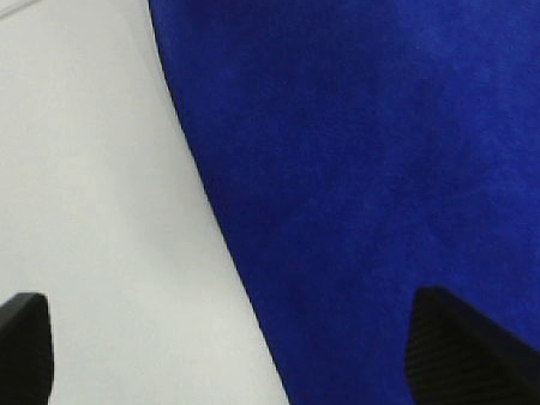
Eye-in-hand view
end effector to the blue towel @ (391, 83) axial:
16 cm
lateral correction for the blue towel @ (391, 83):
Right
